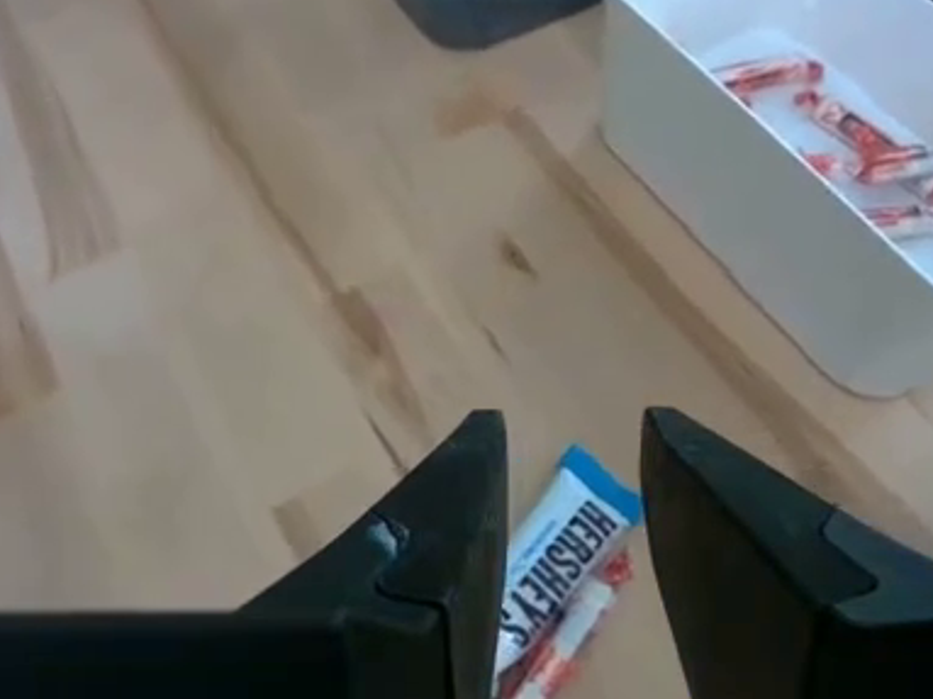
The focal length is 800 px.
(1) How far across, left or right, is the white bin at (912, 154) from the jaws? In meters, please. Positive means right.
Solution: 0.154
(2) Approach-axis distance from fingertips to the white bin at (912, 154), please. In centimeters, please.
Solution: 23.6
